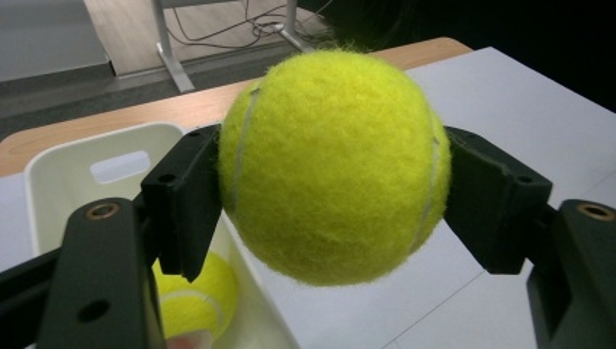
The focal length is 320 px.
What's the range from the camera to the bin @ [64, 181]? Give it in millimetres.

224 mm.

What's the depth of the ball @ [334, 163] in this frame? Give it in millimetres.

59 mm.

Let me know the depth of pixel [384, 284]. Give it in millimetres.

267 mm.

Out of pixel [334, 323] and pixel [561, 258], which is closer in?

Pixel [561, 258].

